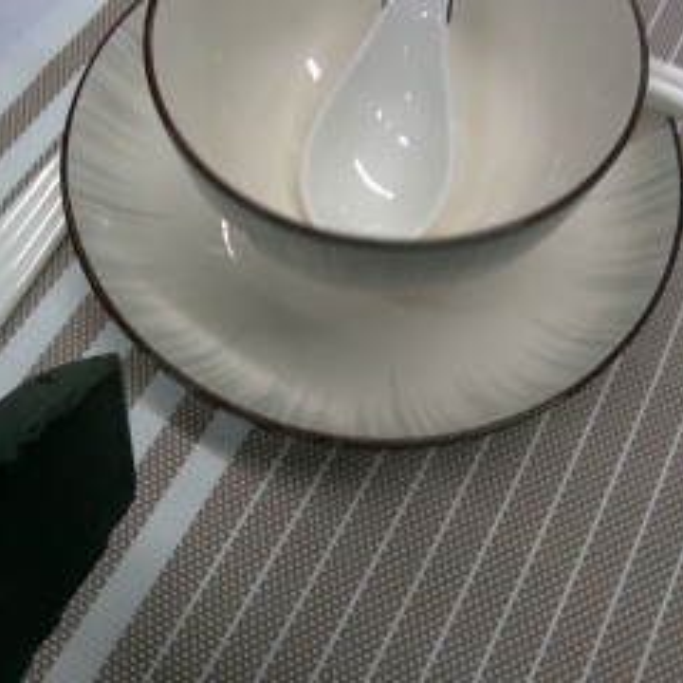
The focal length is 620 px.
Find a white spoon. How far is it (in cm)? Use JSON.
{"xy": [379, 140], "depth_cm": 18.0}
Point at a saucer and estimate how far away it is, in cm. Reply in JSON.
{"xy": [365, 371], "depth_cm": 18.1}
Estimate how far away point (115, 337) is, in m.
0.192
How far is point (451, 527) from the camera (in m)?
0.177
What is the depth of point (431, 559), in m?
0.174
